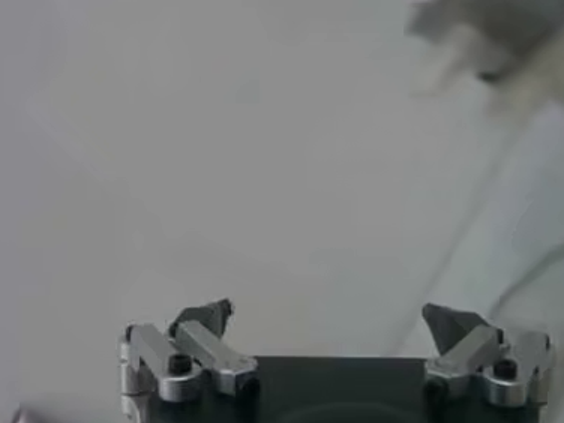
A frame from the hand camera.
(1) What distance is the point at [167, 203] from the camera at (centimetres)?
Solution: 72.8 cm
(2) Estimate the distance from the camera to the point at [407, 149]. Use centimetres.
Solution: 67.8 cm
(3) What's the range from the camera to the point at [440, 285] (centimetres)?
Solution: 66.7 cm
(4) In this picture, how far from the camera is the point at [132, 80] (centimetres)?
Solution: 70.9 cm
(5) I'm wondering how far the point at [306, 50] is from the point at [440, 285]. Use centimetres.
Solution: 37.2 cm
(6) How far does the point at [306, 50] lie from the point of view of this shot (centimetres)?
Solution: 67.5 cm
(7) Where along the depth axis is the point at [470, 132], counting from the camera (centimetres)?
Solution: 66.4 cm
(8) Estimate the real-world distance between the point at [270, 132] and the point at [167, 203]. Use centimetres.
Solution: 18.3 cm
